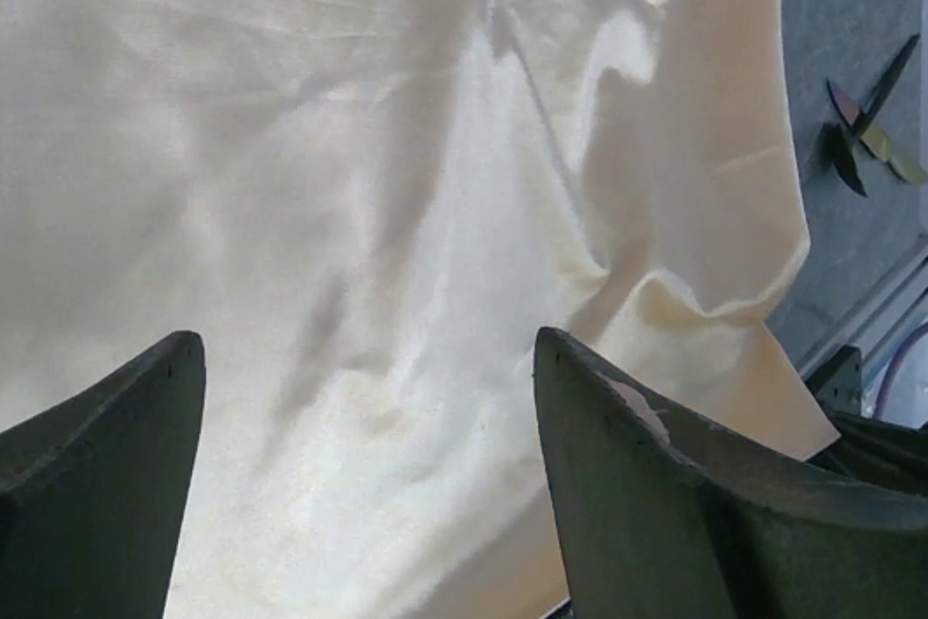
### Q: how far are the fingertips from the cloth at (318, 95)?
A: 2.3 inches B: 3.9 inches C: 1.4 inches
B

